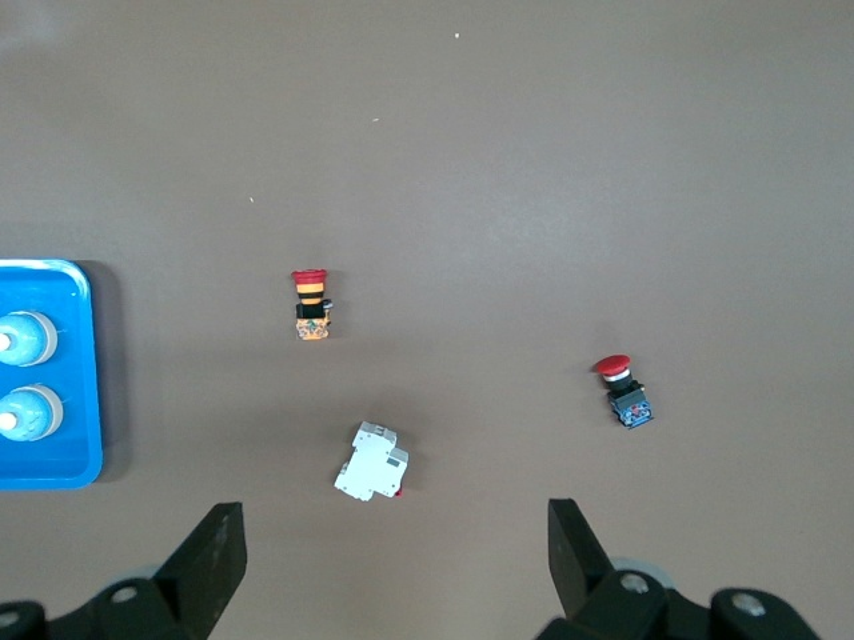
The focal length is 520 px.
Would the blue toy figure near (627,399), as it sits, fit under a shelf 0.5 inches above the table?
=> No.
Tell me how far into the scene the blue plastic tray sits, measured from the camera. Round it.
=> Roughly 24 inches.
